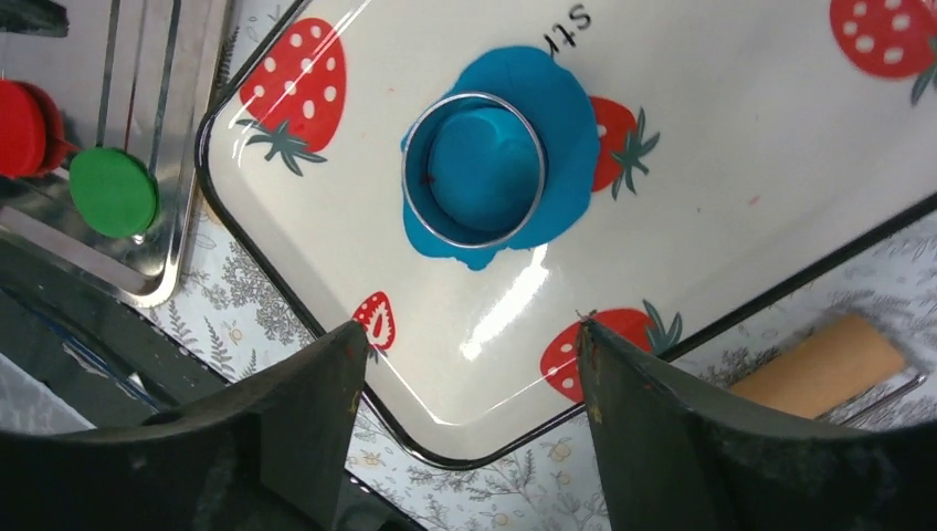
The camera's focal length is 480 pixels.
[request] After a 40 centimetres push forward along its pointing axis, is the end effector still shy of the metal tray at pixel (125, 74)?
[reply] no
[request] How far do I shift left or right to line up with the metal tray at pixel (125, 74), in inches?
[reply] left: 8.9 inches
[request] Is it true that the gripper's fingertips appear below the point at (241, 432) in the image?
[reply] no
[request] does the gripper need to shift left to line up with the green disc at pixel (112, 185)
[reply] yes
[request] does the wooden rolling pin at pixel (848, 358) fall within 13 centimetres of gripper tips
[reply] no
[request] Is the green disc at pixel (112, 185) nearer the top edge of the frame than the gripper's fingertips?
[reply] yes
